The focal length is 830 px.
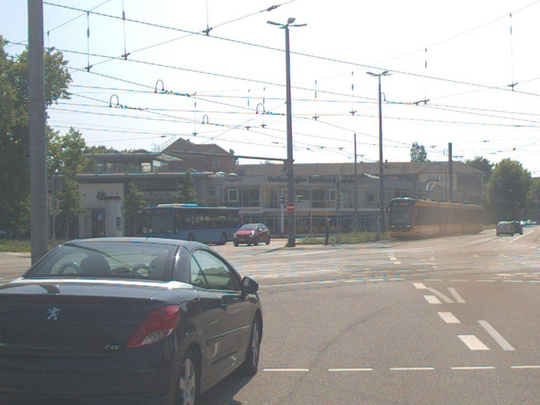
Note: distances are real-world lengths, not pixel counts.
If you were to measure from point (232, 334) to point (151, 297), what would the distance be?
179 cm

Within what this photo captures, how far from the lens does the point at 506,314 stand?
47.3 ft

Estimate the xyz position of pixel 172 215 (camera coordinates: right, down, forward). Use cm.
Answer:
(-677, 87, 5967)

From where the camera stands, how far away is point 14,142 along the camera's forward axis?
7156cm

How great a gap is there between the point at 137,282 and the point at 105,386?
77cm

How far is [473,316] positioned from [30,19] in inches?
330

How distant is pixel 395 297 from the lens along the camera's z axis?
17.3 meters

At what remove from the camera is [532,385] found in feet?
26.5

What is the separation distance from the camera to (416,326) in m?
12.8

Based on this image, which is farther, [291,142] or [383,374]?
[291,142]

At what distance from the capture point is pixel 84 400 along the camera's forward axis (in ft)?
18.3

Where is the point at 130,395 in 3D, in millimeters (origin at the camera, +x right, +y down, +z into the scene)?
(-908, 1211, 5578)

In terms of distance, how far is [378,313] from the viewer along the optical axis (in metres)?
14.7

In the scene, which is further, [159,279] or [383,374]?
[383,374]

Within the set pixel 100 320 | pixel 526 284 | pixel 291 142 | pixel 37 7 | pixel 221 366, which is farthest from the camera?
pixel 291 142

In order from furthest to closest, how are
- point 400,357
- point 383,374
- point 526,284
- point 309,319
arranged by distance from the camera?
point 526,284, point 309,319, point 400,357, point 383,374

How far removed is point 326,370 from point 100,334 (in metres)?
3.86

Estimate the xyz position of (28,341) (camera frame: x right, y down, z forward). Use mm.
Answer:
(-1587, 878, 5714)

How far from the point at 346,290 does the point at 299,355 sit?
872cm

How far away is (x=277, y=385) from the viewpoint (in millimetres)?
8132

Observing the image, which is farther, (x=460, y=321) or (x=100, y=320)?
(x=460, y=321)

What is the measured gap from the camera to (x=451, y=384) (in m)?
8.06

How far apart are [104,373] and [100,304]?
46 centimetres
